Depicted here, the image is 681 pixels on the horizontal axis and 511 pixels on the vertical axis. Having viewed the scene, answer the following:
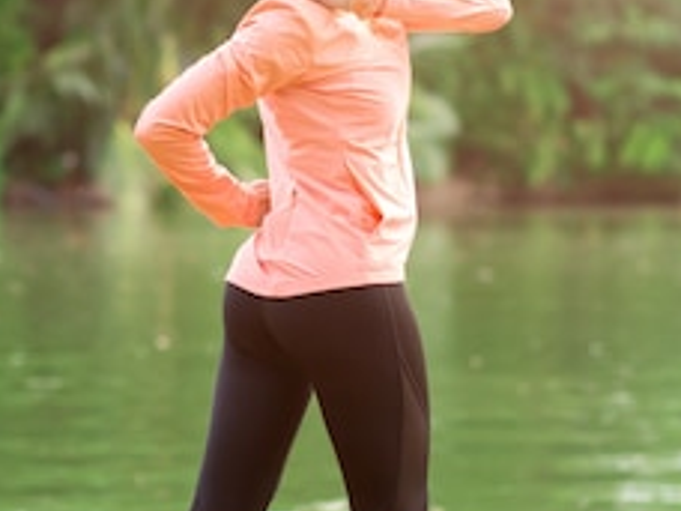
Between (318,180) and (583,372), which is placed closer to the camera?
(318,180)

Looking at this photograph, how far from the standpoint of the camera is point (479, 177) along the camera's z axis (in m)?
59.9

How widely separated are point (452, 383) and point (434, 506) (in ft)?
20.3

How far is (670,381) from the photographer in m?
20.3

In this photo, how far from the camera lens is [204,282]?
30.1m

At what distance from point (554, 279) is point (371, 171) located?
2549 cm

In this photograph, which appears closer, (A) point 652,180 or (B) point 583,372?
(B) point 583,372

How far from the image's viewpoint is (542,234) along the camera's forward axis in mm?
44019

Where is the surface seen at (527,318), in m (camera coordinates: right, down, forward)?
(1.38, 0.46, 25.77)

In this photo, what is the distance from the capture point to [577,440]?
1660 centimetres

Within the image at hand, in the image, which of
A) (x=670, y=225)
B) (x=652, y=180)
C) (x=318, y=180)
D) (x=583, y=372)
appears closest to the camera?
(x=318, y=180)

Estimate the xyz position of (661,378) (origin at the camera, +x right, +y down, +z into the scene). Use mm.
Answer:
(1895, 723, 20529)

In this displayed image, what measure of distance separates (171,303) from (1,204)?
87.3 ft

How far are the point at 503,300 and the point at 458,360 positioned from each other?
637 cm

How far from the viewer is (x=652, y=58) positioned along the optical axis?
6148cm

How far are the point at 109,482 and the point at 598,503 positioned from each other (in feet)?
6.73

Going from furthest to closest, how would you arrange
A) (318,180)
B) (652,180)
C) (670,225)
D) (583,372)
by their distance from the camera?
(652,180) > (670,225) > (583,372) > (318,180)

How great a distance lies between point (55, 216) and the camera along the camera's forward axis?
48.7 meters

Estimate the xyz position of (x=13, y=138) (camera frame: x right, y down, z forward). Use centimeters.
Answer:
(-500, -178, 5297)

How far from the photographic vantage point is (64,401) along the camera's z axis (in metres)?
18.3

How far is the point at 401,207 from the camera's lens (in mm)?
6334

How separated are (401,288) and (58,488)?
7900mm
